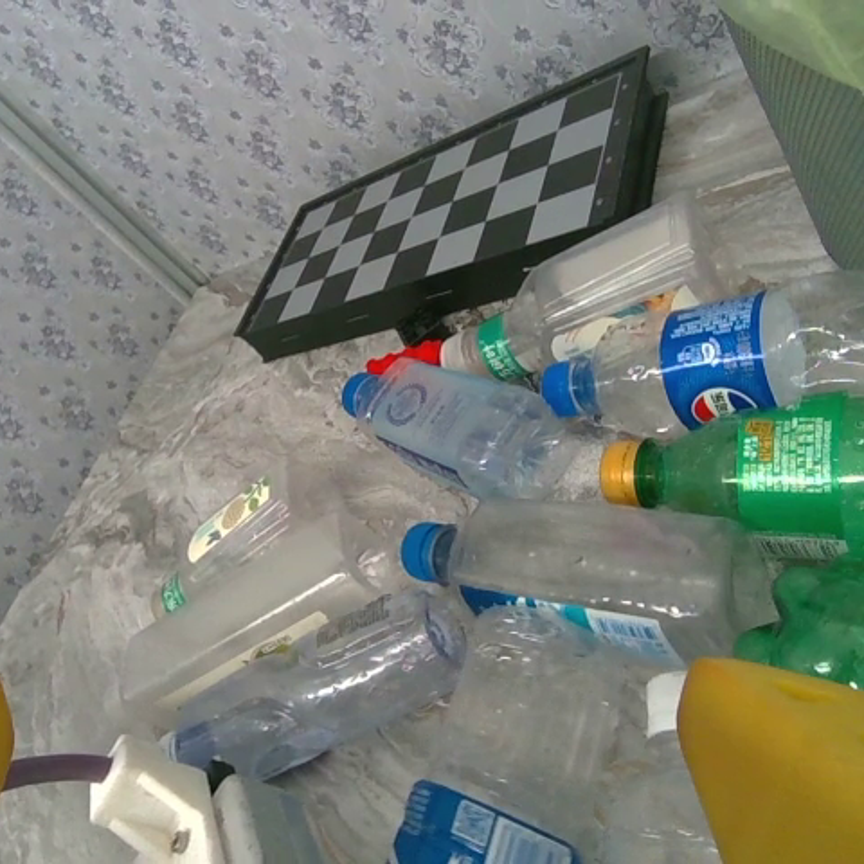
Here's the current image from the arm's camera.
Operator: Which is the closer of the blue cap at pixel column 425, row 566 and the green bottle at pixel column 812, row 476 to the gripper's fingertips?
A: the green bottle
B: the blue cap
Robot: A
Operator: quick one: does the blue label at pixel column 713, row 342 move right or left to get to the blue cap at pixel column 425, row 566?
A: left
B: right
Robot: A
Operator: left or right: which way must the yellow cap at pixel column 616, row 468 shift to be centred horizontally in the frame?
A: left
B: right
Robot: A
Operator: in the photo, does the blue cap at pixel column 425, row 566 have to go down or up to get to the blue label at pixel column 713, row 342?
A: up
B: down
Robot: A
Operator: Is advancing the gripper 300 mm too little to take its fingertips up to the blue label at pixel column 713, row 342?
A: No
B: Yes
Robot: A
